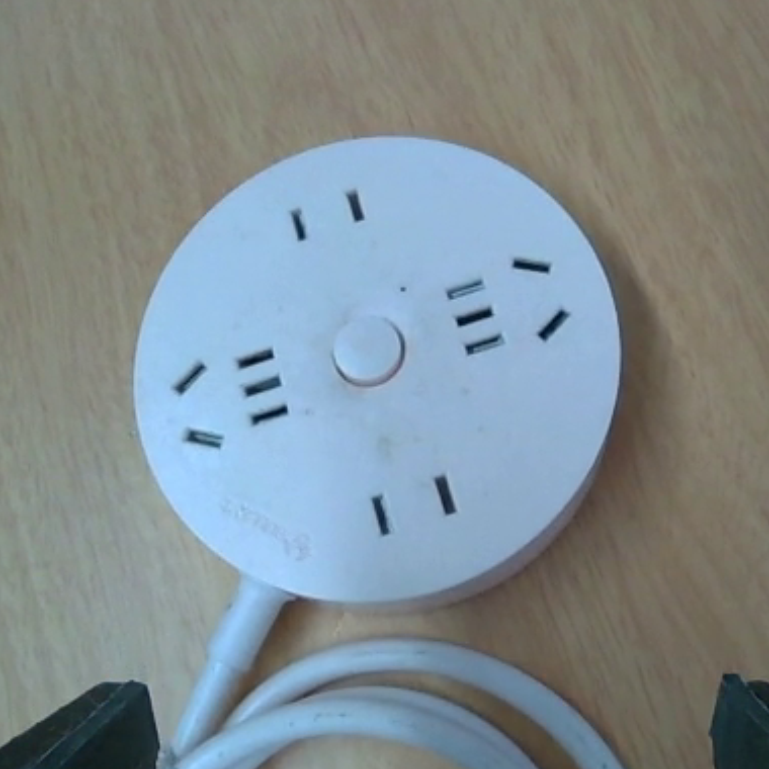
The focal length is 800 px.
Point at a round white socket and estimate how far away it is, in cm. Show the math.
Location: (373, 367)
Opposite edges: (137, 360), (618, 380)
Span in the image = √((618 − 137)² + (380 − 360)²) = 481 px
Actual span ≈ 9.9 cm
Depth = focal length × actual span / span in the image = 800 × 9.9 / 481 = 16.5 cm
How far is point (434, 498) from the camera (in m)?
0.153
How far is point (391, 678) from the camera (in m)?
0.174
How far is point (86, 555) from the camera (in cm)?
18.8
